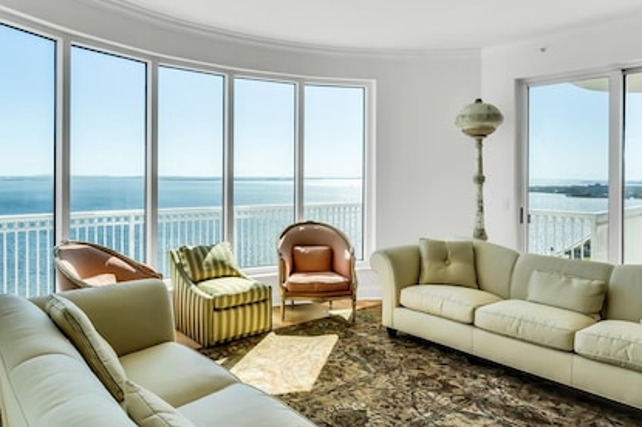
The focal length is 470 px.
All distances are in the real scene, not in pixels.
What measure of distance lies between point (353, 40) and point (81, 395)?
4.81 meters

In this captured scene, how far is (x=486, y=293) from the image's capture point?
4.15 meters

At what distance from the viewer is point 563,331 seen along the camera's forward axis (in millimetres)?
3303

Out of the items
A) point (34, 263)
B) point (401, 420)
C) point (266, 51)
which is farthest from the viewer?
point (266, 51)

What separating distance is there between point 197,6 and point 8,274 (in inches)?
112

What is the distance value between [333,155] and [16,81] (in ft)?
11.7

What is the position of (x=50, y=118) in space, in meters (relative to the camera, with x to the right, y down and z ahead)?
(-2.19, -0.77, 3.51)

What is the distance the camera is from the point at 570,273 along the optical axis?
3808mm

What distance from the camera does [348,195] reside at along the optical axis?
19.9 ft

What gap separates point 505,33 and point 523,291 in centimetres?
276

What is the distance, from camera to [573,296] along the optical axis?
3.60m

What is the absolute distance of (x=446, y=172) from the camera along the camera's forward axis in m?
5.93

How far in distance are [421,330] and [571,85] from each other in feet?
10.4

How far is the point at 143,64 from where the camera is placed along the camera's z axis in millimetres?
4295

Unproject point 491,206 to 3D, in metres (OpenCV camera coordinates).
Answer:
(1.95, -0.10, 5.70)

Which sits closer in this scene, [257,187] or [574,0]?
[574,0]

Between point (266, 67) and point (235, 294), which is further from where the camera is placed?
point (266, 67)

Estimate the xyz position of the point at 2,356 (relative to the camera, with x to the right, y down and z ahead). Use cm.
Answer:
(-109, 49, 153)

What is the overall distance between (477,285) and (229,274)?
2.24 meters

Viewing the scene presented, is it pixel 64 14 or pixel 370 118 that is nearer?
pixel 64 14

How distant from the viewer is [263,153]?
212 inches

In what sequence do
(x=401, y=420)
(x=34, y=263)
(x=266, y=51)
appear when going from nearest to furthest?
(x=401, y=420)
(x=34, y=263)
(x=266, y=51)

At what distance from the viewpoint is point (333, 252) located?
16.7ft
